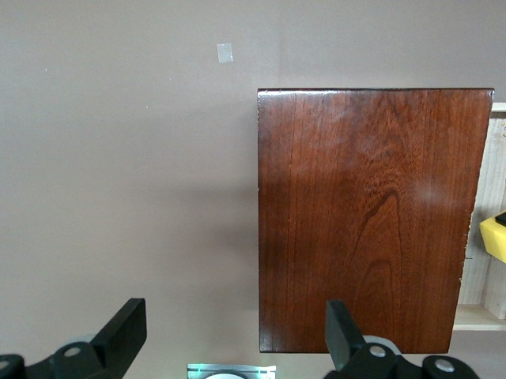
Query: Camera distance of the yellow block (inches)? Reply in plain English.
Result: From where the picture was taken, the yellow block is about 16.0 inches away.
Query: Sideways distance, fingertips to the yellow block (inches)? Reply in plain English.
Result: Centering the tool tip on the yellow block calls for a sideways translation of 12.9 inches right.
